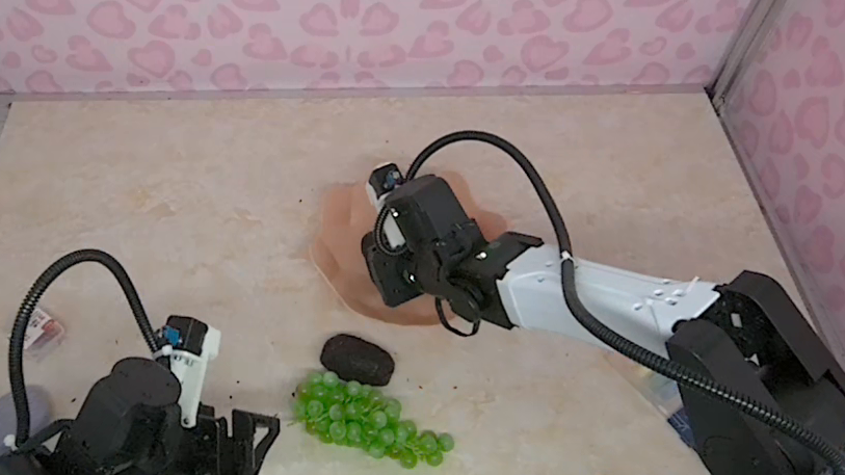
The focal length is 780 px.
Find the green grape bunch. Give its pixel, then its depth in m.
(349, 413), 0.856 m
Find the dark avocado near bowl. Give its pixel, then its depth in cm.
(347, 355), 90.6 cm
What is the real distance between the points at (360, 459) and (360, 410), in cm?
5.5
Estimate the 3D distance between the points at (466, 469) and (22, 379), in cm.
51.5
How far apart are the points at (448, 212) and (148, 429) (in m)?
0.335
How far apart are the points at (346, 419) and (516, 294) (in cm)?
29.7
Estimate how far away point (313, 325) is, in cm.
98.3
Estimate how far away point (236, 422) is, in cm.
68.5
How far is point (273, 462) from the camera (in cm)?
87.0
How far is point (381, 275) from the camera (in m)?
0.849
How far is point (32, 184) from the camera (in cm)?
113.4
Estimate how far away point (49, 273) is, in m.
0.581
